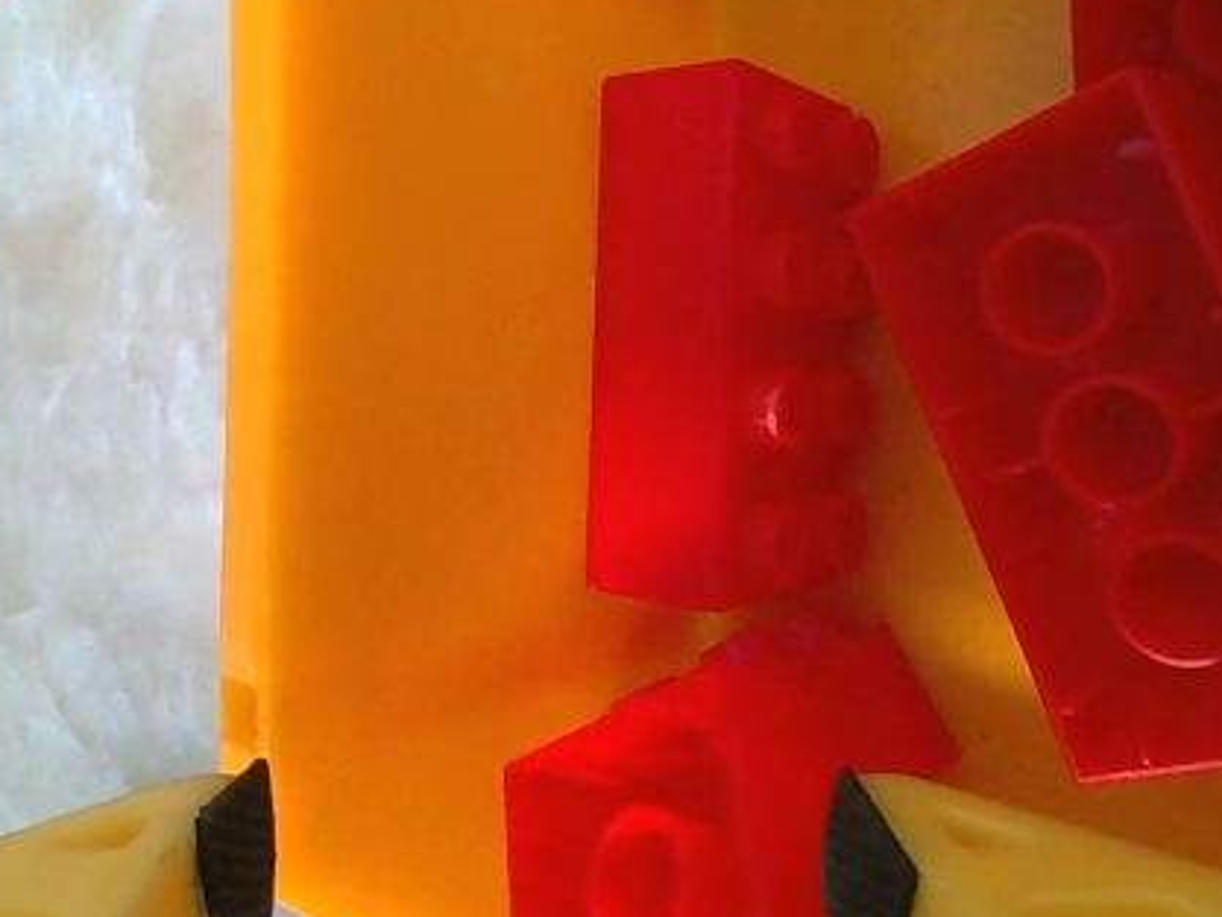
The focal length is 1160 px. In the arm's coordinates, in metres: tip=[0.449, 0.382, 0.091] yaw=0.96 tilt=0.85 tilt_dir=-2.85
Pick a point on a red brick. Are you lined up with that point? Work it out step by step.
Red brick: pixel (701, 912)
Spot straight below the gripper: (807, 729)
Offset right in the image ≈ -0.003 m
Offset up in the image ≈ -0.015 m
Image right, in the arm's axes = (cos(yaw), sin(yaw)) = (cos(0.96), sin(0.96)) = (0.574, 0.819)
Image up, in the arm's axes = (-sin(yaw), cos(yaw)) = (-0.819, 0.574)
Move = offset right × image right + offset up × image up = -0.003 × (0.574, 0.819) + (-0.015) × (-0.819, 0.574) = (0.011, -0.011) m
Goal = tip + move = (0.449, 0.382) + (0.011, -0.011) = (0.460, 0.371) m
Distance to move = √(0.011² + (-0.011)²) = 0.016 m
Lined up (within 0.02 m)? 0.016 < 0.02, so yes
